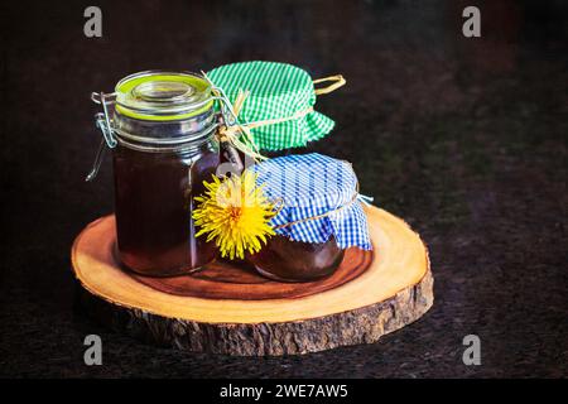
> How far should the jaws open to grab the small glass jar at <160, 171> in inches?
Around 2.1 inches
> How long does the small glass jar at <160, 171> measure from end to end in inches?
Around 4.2 inches
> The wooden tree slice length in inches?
Around 7.3 inches
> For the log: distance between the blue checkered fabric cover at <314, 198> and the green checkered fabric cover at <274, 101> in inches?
Around 2.7 inches
